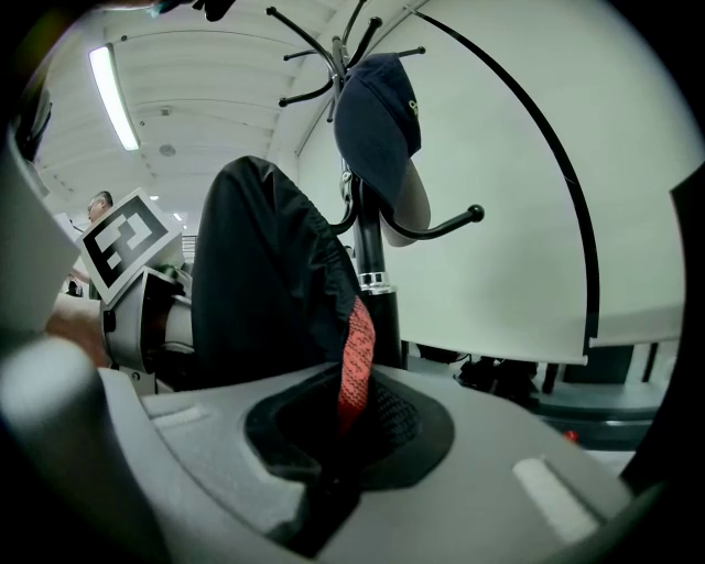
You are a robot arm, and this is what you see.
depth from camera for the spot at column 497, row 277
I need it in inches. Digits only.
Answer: 13.5
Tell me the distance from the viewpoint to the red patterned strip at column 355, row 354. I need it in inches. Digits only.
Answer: 3.5
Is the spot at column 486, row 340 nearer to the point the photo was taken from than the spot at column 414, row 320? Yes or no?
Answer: Yes.
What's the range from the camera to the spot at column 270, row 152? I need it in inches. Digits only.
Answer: 68.7
